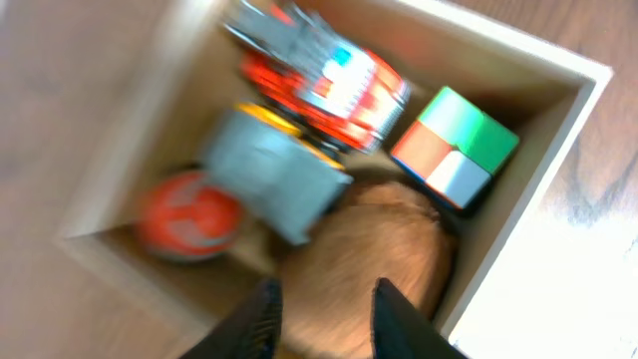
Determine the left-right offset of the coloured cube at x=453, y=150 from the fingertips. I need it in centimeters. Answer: 7.5 cm to the right, more or less.
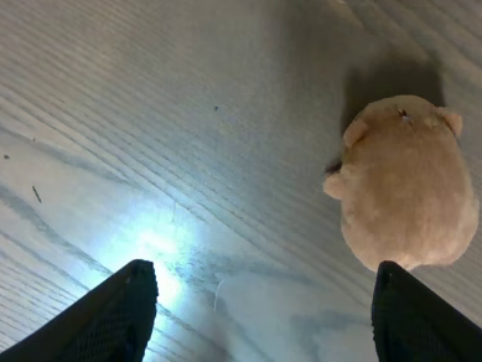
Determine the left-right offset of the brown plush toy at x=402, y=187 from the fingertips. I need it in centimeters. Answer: 7.9 cm to the right, more or less.
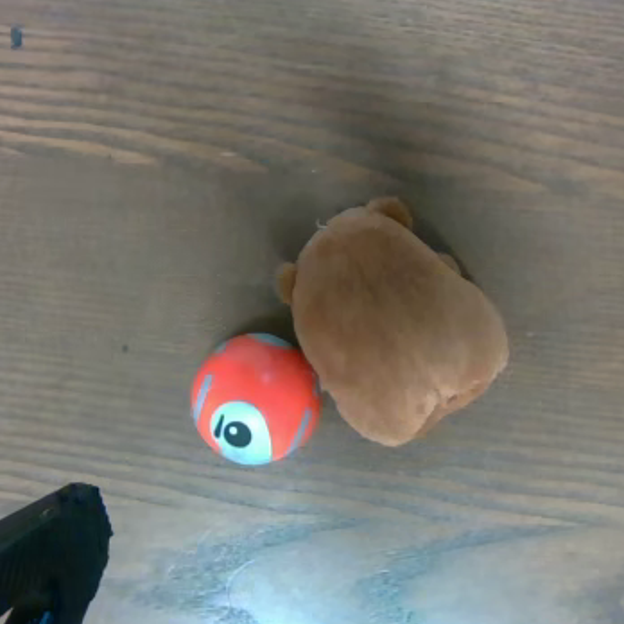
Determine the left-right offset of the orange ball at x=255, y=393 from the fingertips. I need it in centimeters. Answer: 4.9 cm to the left, more or less.
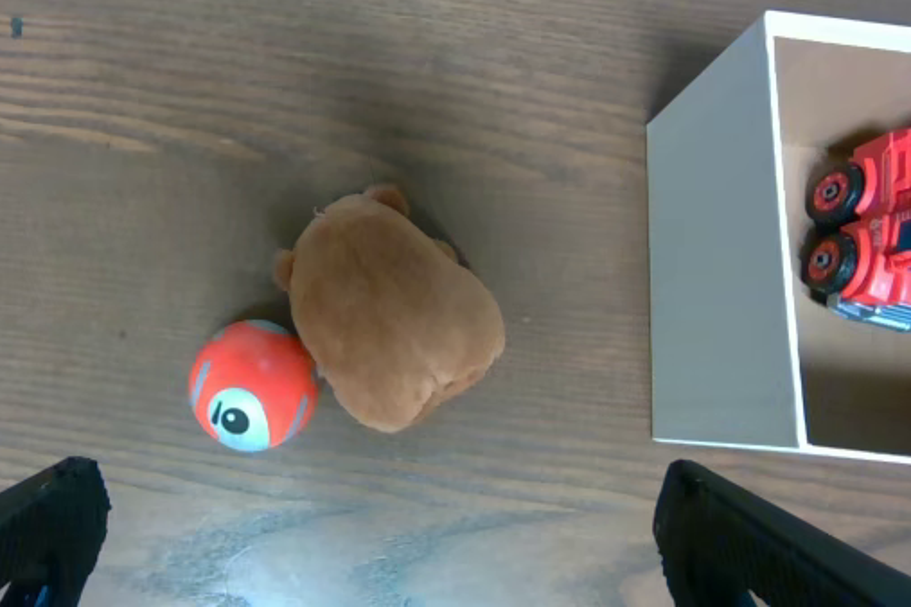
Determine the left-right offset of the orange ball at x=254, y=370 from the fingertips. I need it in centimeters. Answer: 5.0 cm to the left, more or less.
